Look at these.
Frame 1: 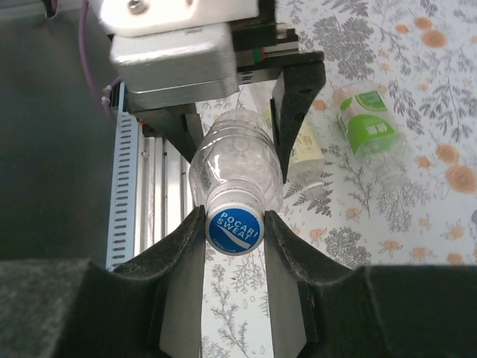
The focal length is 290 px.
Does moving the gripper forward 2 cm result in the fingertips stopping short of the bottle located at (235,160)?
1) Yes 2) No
1
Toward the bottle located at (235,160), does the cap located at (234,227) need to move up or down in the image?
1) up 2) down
1
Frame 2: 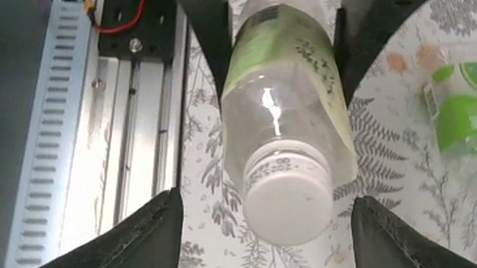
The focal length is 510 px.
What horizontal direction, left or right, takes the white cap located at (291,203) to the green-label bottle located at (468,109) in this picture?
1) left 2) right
2
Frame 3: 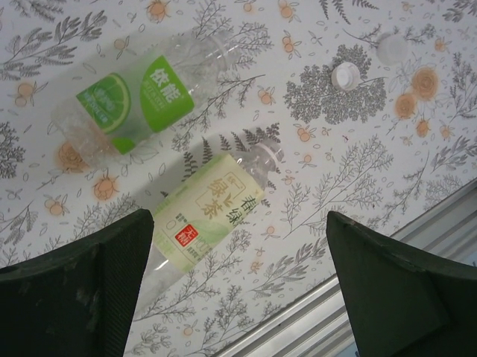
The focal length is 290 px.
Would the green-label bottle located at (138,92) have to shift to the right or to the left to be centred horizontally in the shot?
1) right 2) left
1
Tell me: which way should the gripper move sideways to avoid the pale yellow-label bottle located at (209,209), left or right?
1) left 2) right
2
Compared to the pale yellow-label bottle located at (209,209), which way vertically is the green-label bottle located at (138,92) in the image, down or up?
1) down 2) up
2
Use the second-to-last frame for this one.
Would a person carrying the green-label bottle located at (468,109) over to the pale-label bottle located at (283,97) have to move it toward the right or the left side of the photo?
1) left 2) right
1
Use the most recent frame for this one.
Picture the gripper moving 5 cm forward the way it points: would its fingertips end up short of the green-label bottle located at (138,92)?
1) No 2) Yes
2
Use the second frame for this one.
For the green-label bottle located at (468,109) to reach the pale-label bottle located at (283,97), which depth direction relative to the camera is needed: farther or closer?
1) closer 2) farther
1
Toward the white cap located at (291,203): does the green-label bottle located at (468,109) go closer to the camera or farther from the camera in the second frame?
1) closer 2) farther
1
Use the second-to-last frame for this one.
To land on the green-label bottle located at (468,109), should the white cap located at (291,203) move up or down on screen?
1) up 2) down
1
